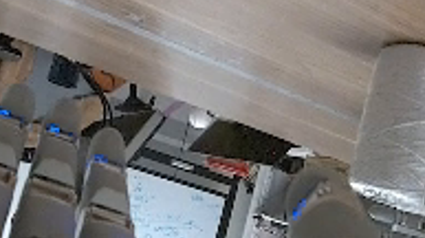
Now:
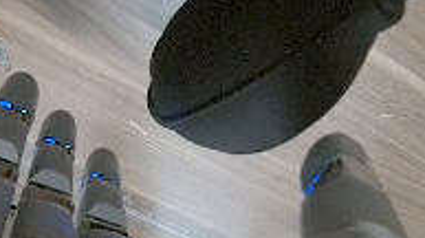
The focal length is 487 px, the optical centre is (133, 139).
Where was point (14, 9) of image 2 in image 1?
out of view
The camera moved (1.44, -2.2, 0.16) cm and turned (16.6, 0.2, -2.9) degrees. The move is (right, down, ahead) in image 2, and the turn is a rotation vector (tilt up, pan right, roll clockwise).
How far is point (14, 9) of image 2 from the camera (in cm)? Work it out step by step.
Match in image 1: out of view, so can't triangulate
Estimated depth ≈ 23.4 cm
